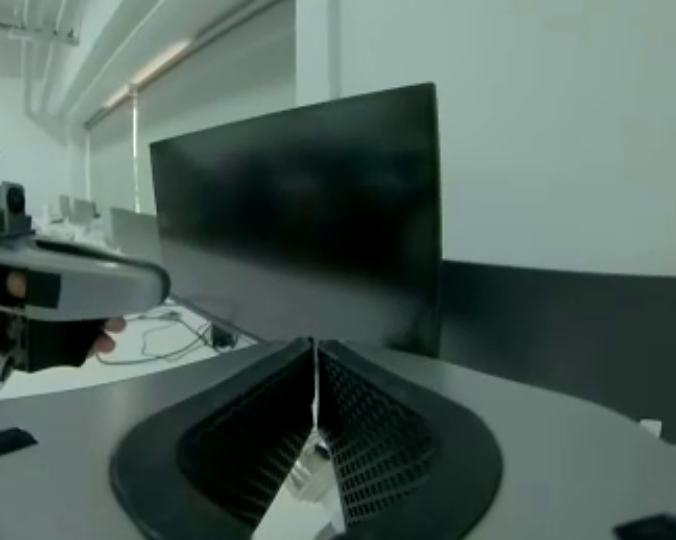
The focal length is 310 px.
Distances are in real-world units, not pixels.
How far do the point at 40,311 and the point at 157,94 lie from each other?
1.778 meters

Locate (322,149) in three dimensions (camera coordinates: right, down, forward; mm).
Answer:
(-17, -134, 332)

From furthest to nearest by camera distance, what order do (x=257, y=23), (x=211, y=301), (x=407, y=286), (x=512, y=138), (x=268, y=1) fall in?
(x=257, y=23), (x=268, y=1), (x=211, y=301), (x=512, y=138), (x=407, y=286)

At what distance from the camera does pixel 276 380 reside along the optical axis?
0.319 ft

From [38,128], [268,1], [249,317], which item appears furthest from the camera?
[38,128]

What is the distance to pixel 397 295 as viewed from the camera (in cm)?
34.0

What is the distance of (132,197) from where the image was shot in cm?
183.6

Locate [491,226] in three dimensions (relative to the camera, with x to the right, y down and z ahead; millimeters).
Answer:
(236, -59, 462)

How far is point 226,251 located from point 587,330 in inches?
20.82

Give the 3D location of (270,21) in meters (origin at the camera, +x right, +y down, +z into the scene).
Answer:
(-0.220, -0.799, 0.801)

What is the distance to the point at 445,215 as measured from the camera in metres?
0.502

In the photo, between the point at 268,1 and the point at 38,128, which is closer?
the point at 268,1

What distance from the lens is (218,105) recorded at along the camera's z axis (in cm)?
105.5

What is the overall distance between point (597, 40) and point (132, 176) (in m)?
2.291

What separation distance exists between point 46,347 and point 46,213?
298.6 cm

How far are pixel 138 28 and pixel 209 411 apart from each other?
5.673 feet

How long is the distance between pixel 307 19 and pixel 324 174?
0.430 meters

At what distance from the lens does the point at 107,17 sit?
39.85 inches

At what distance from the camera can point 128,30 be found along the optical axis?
1121 mm

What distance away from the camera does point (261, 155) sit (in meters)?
0.387

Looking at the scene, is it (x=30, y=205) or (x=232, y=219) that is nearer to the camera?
(x=232, y=219)

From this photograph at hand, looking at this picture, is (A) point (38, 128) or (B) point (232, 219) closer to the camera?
(B) point (232, 219)

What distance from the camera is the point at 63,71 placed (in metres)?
1.774
